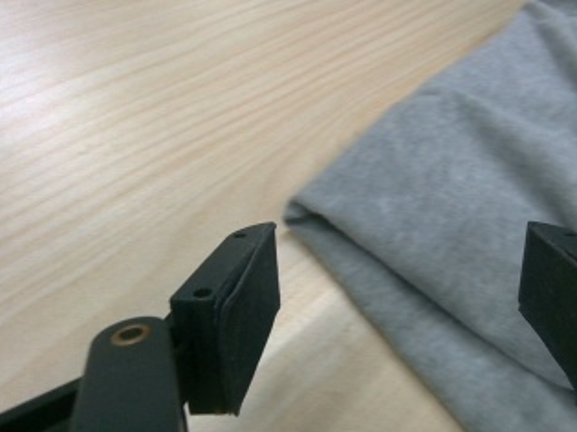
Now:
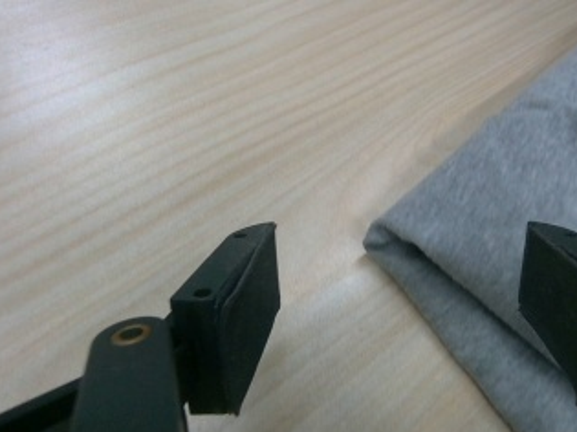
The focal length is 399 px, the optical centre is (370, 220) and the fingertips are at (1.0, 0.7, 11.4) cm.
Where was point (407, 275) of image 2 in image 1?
[321, 244]
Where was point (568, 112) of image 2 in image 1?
[456, 96]
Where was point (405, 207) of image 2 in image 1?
[314, 184]
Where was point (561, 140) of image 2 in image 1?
[449, 120]
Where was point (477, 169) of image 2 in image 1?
[375, 148]
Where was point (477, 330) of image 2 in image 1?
[381, 287]
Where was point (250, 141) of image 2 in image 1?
[186, 139]
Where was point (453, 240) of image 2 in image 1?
[353, 209]
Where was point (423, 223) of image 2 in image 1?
[328, 195]
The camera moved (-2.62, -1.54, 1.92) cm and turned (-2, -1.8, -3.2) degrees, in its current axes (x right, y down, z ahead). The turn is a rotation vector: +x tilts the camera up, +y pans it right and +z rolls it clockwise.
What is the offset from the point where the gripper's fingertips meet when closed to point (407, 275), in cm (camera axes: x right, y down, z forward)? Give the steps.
In image 1: (321, 244)
Lens distortion: small
With the camera's turn undone = (321, 244) rotated by (2, 1.8, 3.2) degrees = (333, 228)
Shift in x = 333 − 407 = -74 px
Pixels from centre = 333 − 370 = -37 px
Depth = (focal length × move right − pixels from centre × move ahead) ÷ shift = (399 × (-2.62) − (-37) × 1.92) ÷ (-74) = (-1045.38 − (-71.04)) ÷ (-74) = -974.34 ÷ (-74) = 13.2 cm
Right of the camera = (x − centre x) × depth ÷ focal length = (407 − 370) × 13.2 ÷ 399 = 1.2 cm
Down from the camera = (y − centre y) × depth ÷ focal length = (275 − 220) × 13.2 ÷ 399 = 1.8 cm
From the fingertips = (right, down, depth) − fingertips = (1.2, 1.8, 13.2) − (1.0, 0.7, 11.4) = (0.2, 1.1, 1.8) cm
Between the fingers? maybe
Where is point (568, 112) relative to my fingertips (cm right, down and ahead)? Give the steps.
In image 1: (456, 96)
Lens distortion: small
With the camera's turn undone = (456, 96) rotated by (2, 1.8, 3.2) degrees = (478, 85)
Shift in x = 478 − 568 = -90 px
Pixels from centre = 478 − 370 = 108 px
Depth = (focal length × move right − pixels from centre × move ahead) ÷ shift = (399 × (-2.62) − 108 × 1.92) ÷ (-90) = (-1045.38 − 207.36) ÷ (-90) = -1252.74 ÷ (-90) = 13.9 cm
Right of the camera = (x − centre x) × depth ÷ focal length = (568 − 370) × 13.9 ÷ 399 = 6.9 cm
Down from the camera = (y − centre y) × depth ÷ focal length = (112 − 220) × 13.9 ÷ 399 = -3.8 cm
From the fingertips = (right, down, depth) − fingertips = (6.9, -3.8, 13.9) − (1.0, 0.7, 11.4) = (5.9, -4.5, 2.5) cm
Between the fingers? no
